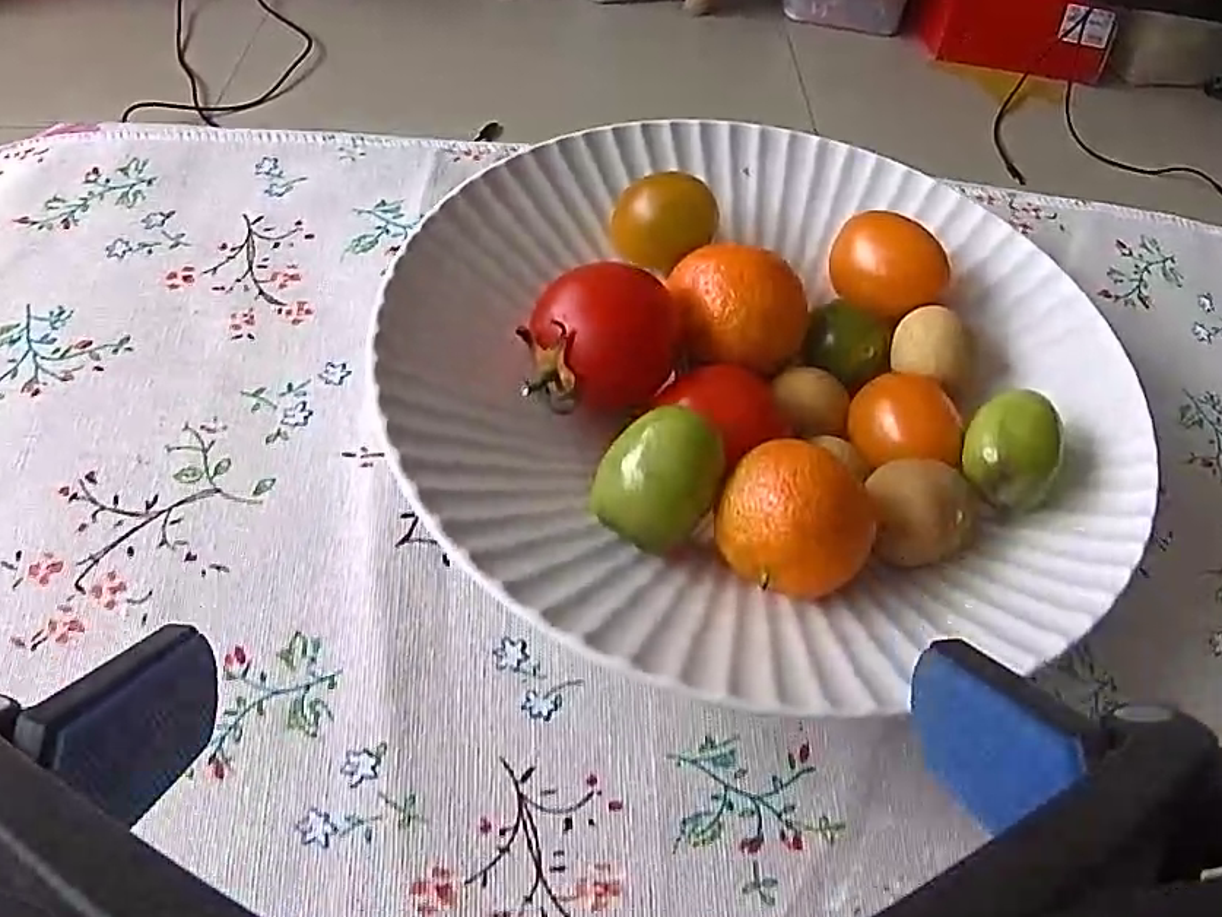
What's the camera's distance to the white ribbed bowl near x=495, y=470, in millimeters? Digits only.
248
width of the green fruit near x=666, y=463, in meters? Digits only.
0.026
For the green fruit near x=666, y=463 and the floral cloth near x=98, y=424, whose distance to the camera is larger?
floral cloth
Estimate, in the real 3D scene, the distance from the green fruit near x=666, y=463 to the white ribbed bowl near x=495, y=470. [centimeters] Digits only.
4.0
